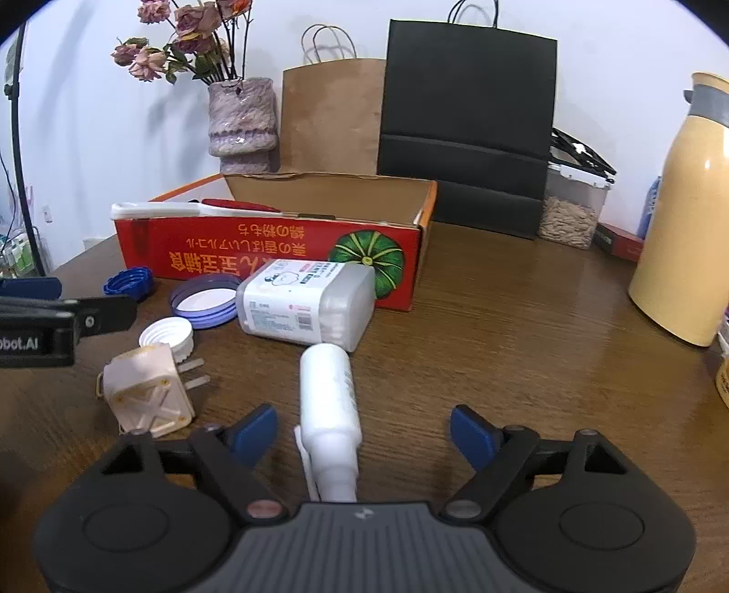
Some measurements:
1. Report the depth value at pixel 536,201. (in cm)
About 42.7 cm.
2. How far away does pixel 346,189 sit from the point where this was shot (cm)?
About 44.0 cm.
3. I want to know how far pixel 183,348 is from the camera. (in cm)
Close to 20.5 cm.
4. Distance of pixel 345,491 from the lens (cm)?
Somewhere near 11.7 cm.
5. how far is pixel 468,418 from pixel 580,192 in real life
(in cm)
About 47.5 cm.
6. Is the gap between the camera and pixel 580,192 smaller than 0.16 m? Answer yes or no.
no
